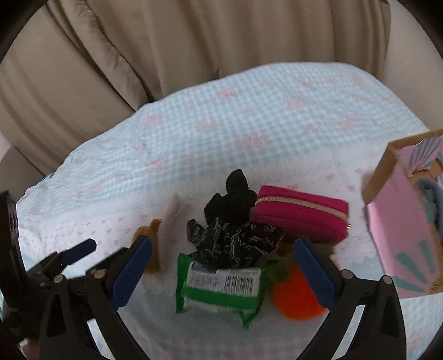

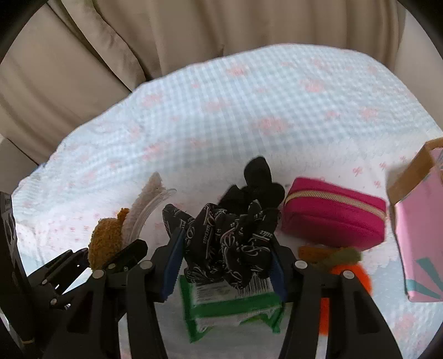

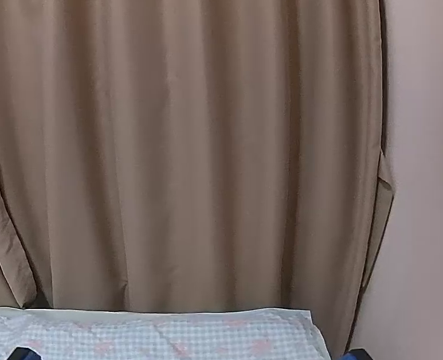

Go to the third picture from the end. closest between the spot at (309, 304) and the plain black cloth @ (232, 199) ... the spot at (309, 304)
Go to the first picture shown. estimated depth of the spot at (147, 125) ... 16.6 in
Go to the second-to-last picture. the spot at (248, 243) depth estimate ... 3.9 in
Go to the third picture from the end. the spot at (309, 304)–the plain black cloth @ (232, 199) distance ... 5.7 in
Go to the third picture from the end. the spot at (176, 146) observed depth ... 13.7 in
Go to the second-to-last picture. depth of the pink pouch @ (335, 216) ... 4.3 in
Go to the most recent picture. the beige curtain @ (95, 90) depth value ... 34.5 in
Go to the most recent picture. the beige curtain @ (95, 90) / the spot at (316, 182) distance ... 25.1 in
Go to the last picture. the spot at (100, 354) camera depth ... 29.7 in
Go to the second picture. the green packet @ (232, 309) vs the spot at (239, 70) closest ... the green packet @ (232, 309)
